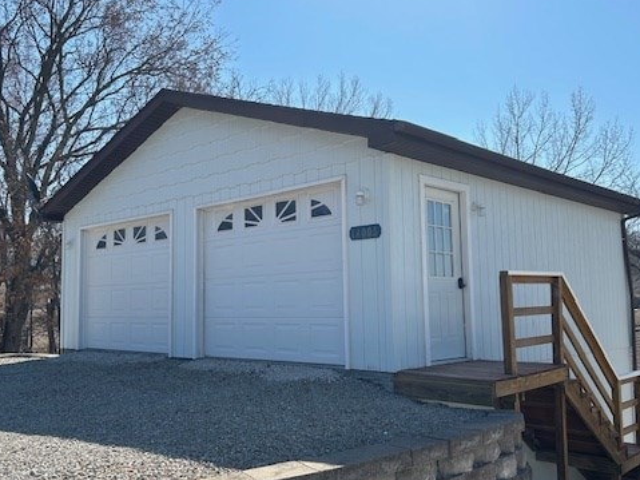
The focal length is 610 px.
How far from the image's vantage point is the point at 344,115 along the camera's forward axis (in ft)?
21.7

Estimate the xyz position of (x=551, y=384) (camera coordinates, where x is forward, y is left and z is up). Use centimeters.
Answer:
(568, -213, -133)

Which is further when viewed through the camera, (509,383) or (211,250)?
(211,250)

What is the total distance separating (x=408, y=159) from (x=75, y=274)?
23.5 ft

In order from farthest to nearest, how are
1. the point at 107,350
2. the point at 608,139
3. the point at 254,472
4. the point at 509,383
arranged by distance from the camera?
the point at 608,139
the point at 107,350
the point at 509,383
the point at 254,472

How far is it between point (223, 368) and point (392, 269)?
263 centimetres

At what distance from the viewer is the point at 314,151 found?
7322mm

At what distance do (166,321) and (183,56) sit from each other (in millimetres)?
14095

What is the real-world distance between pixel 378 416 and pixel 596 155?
81.8 feet

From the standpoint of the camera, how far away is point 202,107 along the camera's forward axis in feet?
28.1

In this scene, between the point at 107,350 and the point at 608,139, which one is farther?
the point at 608,139

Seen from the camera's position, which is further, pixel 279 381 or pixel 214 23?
pixel 214 23

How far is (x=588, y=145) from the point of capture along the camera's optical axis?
86.3 feet

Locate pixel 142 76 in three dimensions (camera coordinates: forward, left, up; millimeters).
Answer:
(20958, 6200, 5682)

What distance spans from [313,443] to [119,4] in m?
19.9

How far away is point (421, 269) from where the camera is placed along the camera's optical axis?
6.68 metres

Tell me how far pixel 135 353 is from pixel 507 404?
6436 mm

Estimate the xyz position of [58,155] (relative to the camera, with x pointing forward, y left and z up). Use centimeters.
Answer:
(2051, 900, 289)

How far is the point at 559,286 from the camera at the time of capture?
19.2 feet

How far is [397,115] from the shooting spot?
2446 centimetres

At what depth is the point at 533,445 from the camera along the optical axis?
6.95 metres

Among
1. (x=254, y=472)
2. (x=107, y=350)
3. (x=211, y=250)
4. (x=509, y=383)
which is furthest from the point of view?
(x=107, y=350)

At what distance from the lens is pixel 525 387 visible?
17.5 ft
